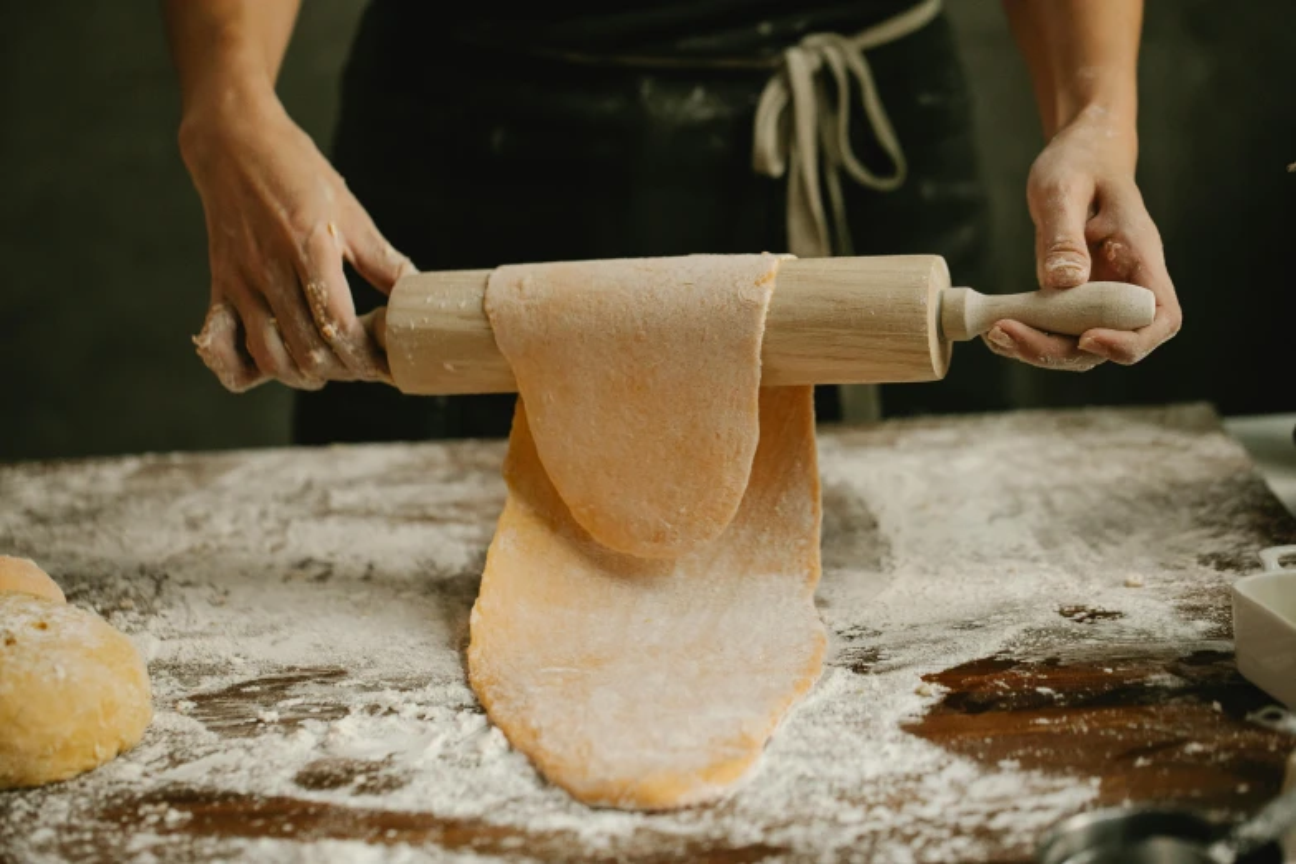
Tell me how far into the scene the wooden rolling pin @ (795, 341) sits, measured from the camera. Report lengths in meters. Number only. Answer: 0.921
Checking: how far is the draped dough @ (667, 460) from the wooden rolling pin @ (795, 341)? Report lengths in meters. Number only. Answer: 0.088
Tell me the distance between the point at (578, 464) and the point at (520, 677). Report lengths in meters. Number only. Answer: 0.121
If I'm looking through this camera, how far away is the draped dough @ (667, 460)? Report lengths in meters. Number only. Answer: 0.948
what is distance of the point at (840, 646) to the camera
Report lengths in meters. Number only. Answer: 0.934
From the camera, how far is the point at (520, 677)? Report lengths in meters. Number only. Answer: 0.900
